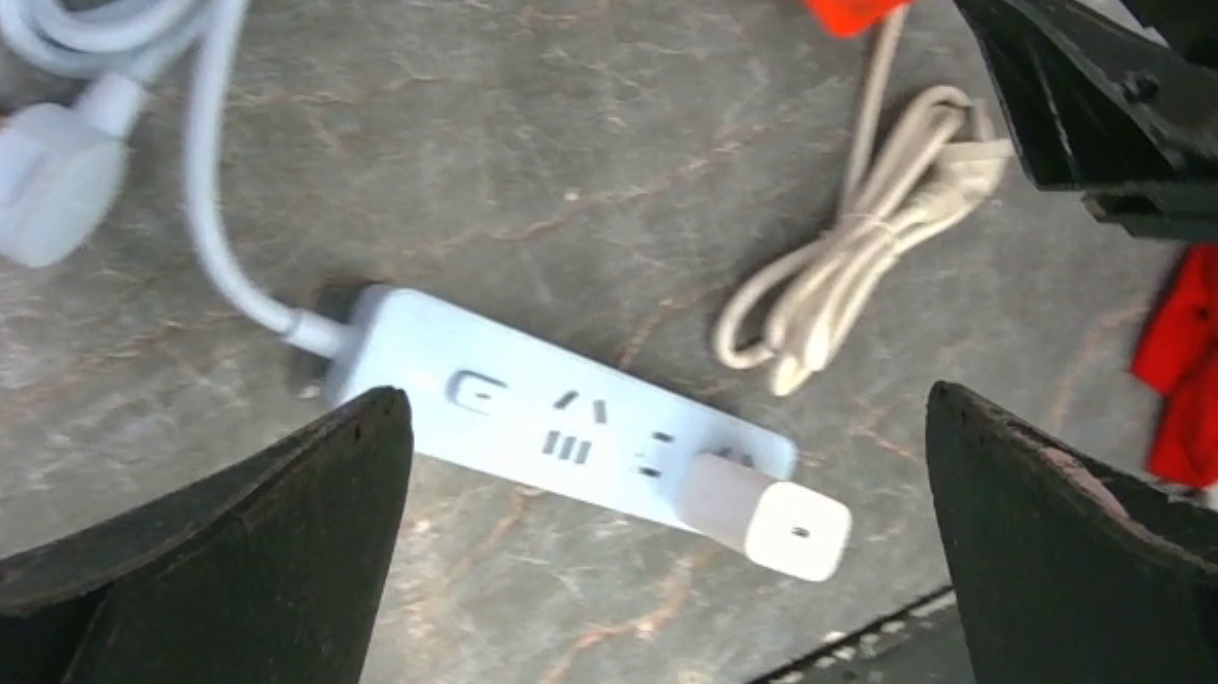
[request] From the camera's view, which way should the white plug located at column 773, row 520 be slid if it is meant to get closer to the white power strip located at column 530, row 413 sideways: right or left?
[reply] left
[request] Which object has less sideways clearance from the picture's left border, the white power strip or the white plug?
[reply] the white power strip
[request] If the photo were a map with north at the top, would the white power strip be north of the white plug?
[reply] yes
